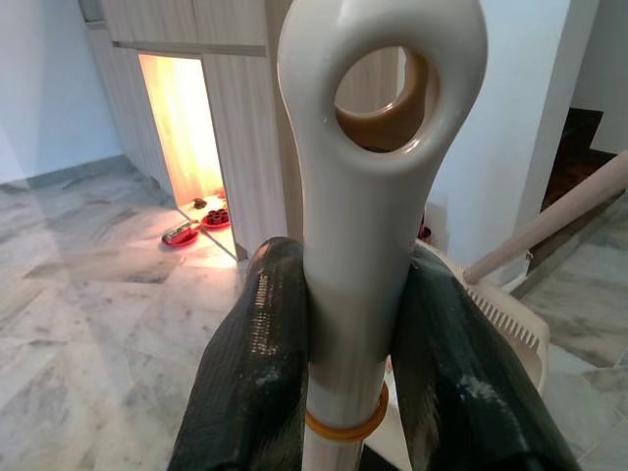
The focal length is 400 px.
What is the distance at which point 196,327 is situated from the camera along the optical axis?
1220mm

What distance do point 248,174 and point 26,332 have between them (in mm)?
854

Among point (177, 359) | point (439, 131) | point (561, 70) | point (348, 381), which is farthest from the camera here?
point (177, 359)

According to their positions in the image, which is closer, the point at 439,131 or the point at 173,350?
the point at 439,131

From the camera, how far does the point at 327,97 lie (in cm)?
6.1

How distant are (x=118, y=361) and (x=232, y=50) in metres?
0.90

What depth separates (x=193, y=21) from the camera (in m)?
1.13

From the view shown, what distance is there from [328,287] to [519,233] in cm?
36.1

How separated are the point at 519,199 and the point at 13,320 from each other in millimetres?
1563

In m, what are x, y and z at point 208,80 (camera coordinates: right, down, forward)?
(-0.324, -0.451, 1.175)

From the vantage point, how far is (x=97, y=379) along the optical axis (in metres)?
1.07

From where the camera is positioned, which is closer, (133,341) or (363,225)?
(363,225)

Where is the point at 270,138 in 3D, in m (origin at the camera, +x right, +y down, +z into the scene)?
(-0.123, -0.242, 1.014)

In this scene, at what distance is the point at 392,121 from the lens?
6.6 cm

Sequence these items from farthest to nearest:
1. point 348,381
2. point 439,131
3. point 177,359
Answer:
point 177,359
point 348,381
point 439,131

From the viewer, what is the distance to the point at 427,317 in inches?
2.67

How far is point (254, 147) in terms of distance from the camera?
1.10 metres

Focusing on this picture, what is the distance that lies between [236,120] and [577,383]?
3.630ft

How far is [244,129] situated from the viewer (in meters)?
1.10

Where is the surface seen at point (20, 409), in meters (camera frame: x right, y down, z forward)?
(-0.750, 0.440, 1.005)

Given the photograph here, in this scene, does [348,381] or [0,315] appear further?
[0,315]

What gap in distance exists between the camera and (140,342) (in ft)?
3.86

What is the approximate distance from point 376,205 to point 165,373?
115.8 cm
